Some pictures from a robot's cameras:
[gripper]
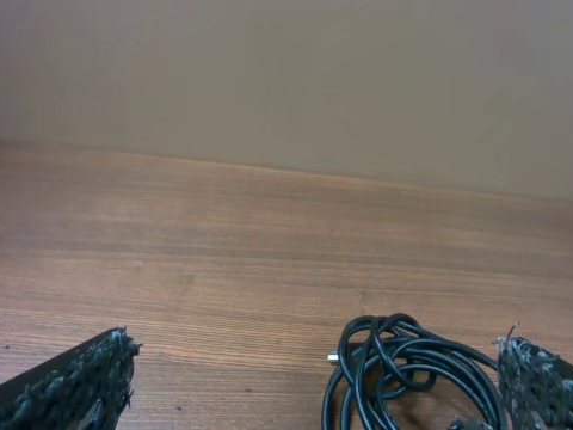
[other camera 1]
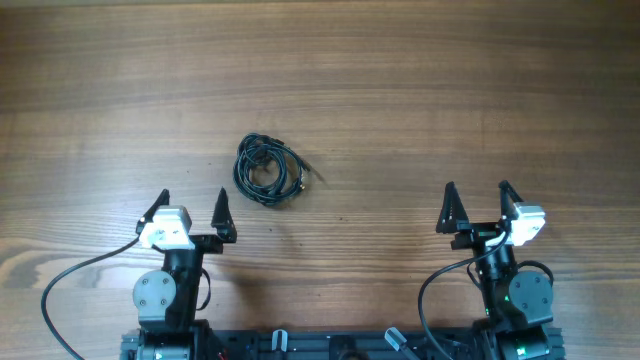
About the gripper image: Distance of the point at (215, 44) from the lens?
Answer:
21.7 inches
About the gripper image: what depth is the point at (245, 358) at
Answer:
11.9 inches
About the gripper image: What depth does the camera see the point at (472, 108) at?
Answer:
22.2 inches
